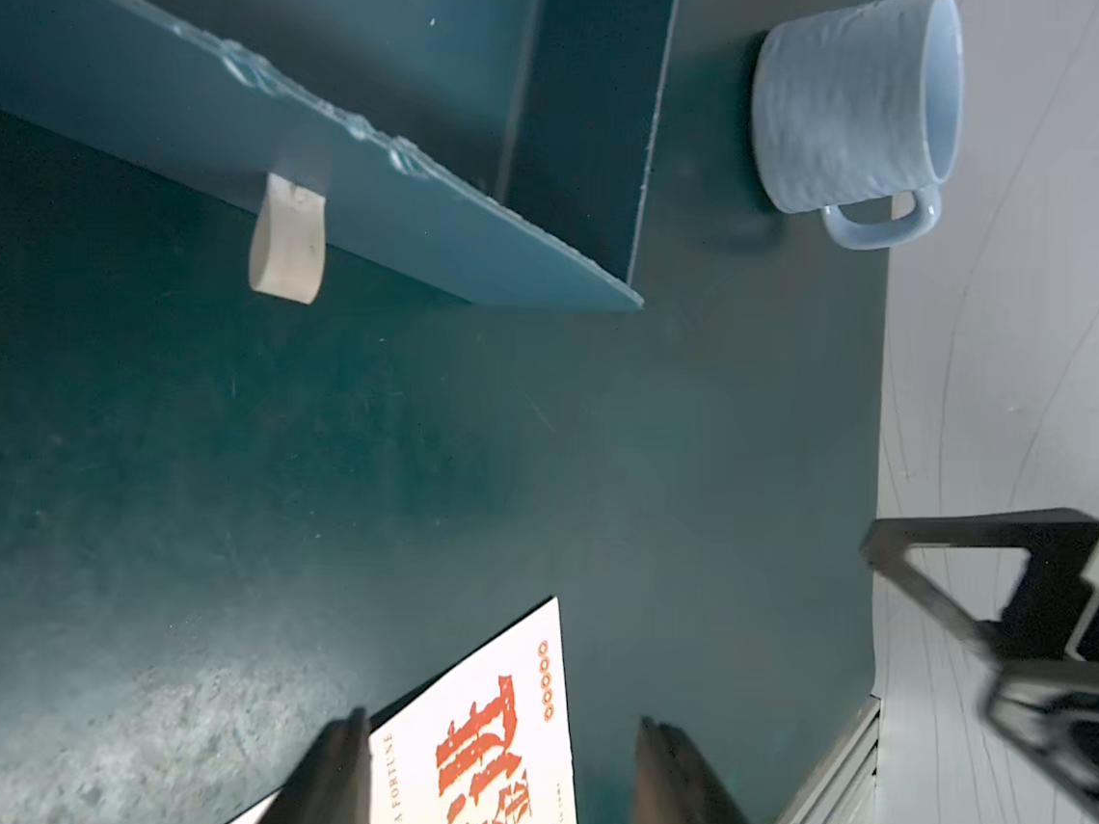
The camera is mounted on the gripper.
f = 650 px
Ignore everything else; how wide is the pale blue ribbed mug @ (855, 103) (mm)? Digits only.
119

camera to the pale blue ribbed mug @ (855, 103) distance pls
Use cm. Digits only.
32.5

